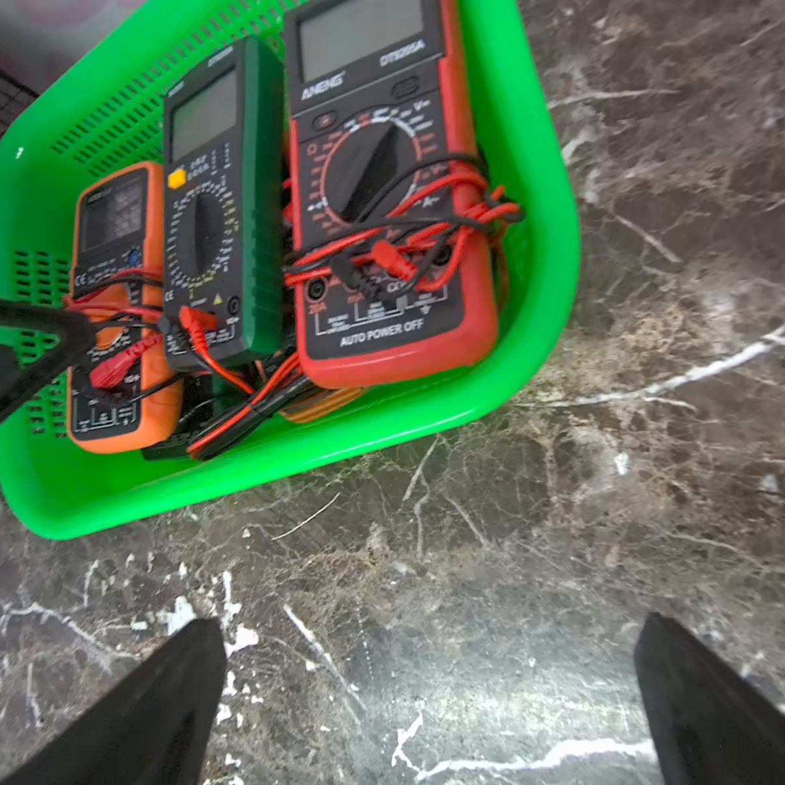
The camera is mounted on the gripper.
**Is 'go right' good advice for getting the gripper to the orange multimeter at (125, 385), judging by the camera view?**
No

**Should someone push the orange multimeter leftward, as the camera sees it, to bring it within the gripper's reach?**
No

